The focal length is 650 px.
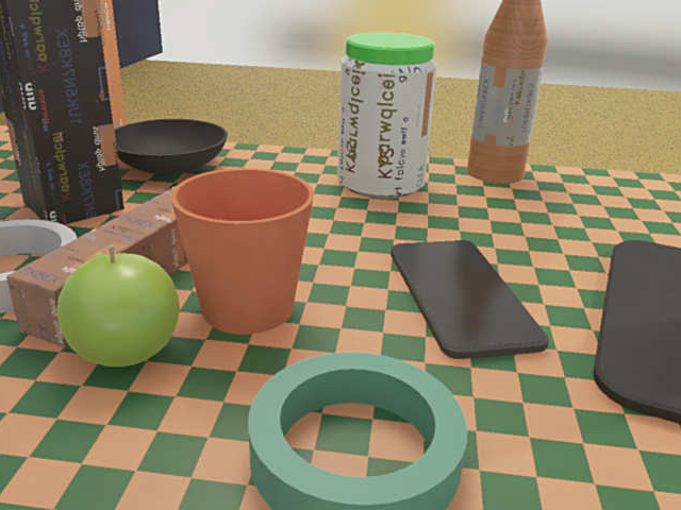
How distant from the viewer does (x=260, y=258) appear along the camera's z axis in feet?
1.264

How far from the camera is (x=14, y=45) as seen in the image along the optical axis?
47.3 cm

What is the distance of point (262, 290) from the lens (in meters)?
0.401

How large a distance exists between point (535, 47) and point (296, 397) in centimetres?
43.0

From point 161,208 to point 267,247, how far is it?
0.460ft

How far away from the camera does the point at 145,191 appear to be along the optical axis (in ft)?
2.032

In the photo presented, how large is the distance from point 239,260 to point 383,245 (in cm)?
18.0

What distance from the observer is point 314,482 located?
0.925 ft

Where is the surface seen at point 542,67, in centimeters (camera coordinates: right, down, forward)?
(19.3, -18.0, 62.7)

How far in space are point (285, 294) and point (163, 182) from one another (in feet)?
0.927

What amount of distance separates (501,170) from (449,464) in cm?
42.6

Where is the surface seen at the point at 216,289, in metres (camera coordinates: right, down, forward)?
(-0.076, 0.021, 0.400)

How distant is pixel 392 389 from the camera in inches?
13.87

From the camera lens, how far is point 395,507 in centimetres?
27.6

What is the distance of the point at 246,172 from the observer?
1.453ft

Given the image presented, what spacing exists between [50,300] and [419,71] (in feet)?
1.169

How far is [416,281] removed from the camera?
0.471m

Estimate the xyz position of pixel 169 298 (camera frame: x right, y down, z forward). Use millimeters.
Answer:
(-98, 25, 373)
